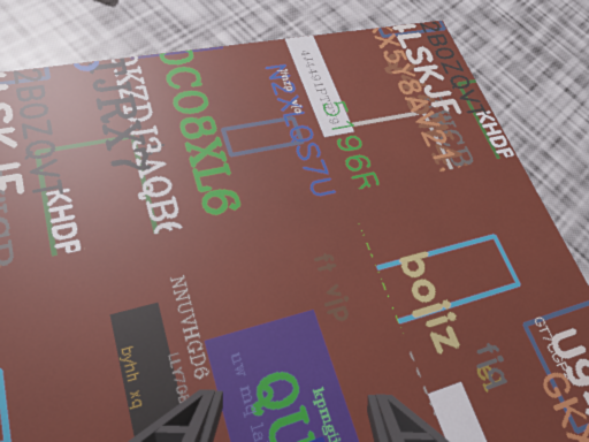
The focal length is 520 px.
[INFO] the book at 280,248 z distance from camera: 14.7 cm
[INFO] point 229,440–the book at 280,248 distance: 5.2 cm
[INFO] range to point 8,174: 14.2 cm
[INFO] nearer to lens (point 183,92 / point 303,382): Point 303,382
